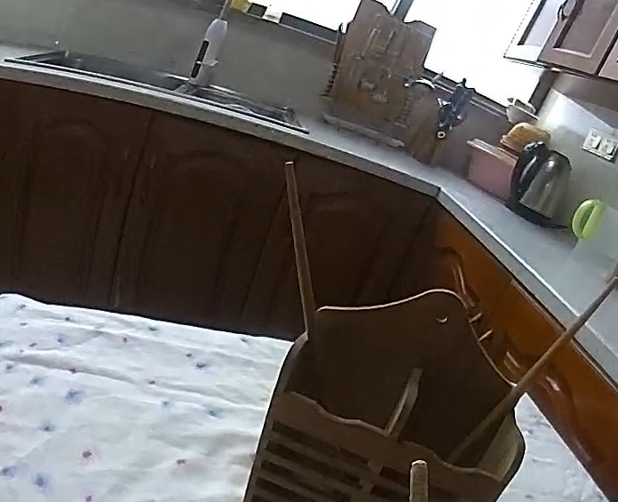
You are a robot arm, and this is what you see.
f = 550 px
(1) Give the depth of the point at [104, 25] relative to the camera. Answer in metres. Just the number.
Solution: 1.67
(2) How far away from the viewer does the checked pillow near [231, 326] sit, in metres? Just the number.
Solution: no checked pillow in this image
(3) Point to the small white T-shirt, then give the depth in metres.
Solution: small white T-shirt not found
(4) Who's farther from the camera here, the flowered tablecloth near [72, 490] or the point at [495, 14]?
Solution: point at [495, 14]
